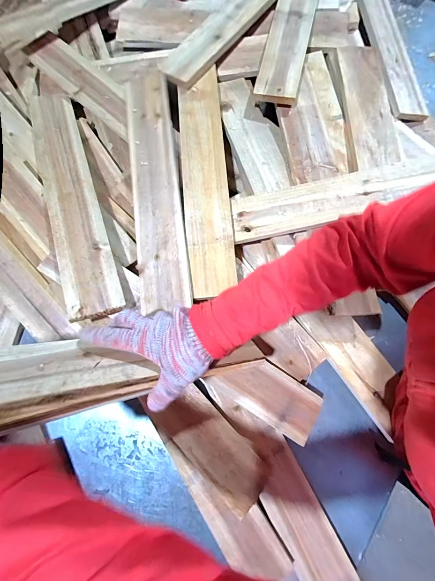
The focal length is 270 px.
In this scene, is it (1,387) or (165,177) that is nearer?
(1,387)

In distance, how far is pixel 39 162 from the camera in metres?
0.488

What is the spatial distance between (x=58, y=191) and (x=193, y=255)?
0.258m

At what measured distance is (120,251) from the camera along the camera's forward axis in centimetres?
48.3

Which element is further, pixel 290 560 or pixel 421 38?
pixel 421 38

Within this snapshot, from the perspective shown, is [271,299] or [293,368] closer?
[271,299]

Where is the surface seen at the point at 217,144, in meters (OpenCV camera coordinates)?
(0.000, -0.268, 0.501)

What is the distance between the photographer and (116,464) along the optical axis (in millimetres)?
460

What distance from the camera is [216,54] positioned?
0.537m

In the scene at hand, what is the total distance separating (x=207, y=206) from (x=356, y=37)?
51.7 cm

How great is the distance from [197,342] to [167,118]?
0.443 m

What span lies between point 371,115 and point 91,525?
0.685m

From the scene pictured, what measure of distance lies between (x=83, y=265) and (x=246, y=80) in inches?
19.76

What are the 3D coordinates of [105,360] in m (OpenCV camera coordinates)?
(-0.125, 0.078, 0.305)

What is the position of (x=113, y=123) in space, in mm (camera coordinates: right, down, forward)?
(-204, -326, 533)

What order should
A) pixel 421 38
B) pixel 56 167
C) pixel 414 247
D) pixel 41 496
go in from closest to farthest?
pixel 41 496 → pixel 414 247 → pixel 56 167 → pixel 421 38

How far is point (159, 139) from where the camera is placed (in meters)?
0.491

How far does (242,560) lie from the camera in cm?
39.5

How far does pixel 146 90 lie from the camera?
20.71 inches

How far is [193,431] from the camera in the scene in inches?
16.95

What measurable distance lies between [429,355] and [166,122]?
0.536 m

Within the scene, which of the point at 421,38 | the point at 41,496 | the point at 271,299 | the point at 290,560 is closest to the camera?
the point at 41,496

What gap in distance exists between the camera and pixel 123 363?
30.7 cm
